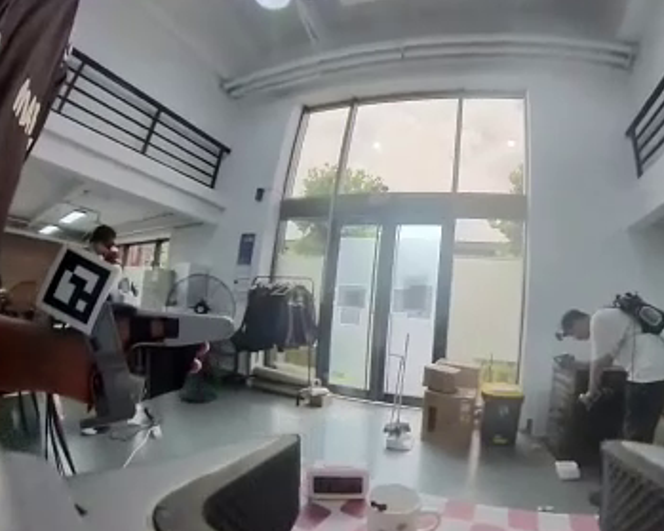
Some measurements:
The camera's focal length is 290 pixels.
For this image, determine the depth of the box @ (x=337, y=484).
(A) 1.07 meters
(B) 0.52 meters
B
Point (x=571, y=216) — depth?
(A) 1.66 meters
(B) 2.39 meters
B
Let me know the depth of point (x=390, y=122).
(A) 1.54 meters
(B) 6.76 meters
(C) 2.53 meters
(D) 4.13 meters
D
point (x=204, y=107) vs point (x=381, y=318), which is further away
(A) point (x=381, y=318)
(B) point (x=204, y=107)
B
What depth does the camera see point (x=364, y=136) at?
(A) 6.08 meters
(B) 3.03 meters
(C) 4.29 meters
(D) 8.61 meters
C
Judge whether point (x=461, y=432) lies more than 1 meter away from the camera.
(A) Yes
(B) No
A
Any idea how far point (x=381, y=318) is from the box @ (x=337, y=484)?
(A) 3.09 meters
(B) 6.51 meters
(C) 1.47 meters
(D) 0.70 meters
A
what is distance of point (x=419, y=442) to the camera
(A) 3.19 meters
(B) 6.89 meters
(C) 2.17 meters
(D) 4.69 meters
C
